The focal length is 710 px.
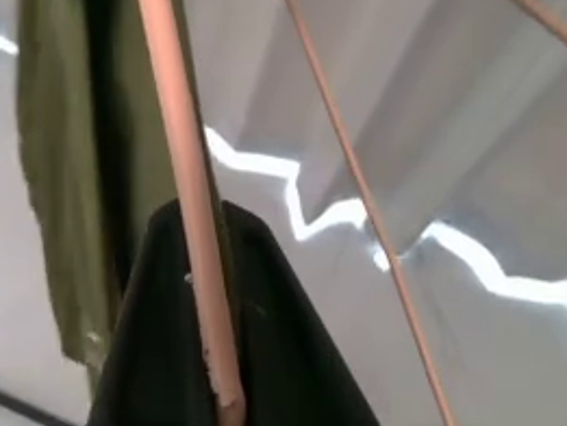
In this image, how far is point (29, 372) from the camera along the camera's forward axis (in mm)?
1099

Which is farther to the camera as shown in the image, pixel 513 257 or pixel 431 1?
pixel 513 257

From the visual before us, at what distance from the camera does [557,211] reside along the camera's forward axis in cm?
125.3

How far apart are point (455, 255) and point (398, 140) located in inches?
12.39

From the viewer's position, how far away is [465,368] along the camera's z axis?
1330mm

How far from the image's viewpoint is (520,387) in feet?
4.392

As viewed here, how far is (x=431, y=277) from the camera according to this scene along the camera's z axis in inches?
55.06

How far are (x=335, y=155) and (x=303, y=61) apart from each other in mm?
178

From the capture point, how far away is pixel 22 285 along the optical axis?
1.172 meters

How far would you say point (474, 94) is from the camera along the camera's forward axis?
109.9 centimetres

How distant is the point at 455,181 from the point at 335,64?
27.4 cm

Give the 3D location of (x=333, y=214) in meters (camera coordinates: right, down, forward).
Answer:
(0.088, 0.002, 1.395)

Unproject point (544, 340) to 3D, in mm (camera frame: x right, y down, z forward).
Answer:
(466, 234, 1400)

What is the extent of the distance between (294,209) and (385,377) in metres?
0.350

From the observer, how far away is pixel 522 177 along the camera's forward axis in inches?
48.21

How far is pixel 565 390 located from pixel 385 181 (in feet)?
1.614

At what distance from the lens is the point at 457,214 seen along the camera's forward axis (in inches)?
53.21

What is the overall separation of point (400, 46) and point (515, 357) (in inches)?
24.96

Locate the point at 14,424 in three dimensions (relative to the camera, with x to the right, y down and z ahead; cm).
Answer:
(-42.3, 33.6, 105.2)

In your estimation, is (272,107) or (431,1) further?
(272,107)
